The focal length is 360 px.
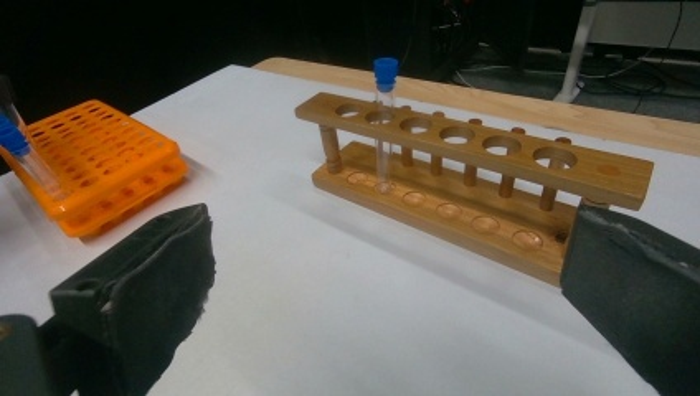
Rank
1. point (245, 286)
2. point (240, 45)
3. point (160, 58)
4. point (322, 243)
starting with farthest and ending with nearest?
point (240, 45), point (160, 58), point (322, 243), point (245, 286)

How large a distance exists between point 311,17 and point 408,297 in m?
1.581

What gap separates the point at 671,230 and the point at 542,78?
1.791 metres

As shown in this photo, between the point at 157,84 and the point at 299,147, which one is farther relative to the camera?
the point at 157,84

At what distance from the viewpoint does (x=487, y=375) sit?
0.662 ft

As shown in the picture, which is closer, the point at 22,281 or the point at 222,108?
the point at 22,281

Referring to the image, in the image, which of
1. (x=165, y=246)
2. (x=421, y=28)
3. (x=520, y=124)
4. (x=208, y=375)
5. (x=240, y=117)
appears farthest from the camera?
(x=421, y=28)

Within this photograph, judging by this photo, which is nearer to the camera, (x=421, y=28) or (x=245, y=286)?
(x=245, y=286)

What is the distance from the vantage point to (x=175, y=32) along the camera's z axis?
1148mm

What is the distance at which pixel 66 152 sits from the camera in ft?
1.258

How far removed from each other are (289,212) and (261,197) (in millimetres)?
42

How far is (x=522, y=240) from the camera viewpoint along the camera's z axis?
25.1cm

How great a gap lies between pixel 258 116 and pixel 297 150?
118 mm

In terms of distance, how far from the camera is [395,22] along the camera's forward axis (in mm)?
1510

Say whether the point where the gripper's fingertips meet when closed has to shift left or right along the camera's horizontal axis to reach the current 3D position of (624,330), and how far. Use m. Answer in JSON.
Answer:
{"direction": "right", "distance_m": 0.046}

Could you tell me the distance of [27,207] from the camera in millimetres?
402

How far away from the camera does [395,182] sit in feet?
1.050

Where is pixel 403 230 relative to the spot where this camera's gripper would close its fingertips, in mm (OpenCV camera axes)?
(36, 20, 183)

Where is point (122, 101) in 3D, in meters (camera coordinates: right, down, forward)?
(-0.669, -0.284, 1.053)

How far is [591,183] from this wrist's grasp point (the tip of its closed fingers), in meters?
0.139

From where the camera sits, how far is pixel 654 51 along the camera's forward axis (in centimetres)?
165.2

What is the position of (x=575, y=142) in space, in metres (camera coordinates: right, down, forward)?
(0.220, -0.053, 0.347)

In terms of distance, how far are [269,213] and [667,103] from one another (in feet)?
5.939

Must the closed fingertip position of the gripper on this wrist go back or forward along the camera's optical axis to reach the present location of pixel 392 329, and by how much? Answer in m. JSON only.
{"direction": "forward", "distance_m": 0.118}

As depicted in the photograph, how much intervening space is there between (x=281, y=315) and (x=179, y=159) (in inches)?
8.77

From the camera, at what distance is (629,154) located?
324 mm

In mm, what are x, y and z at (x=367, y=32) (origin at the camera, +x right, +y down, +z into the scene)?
(78, -718, 1551)
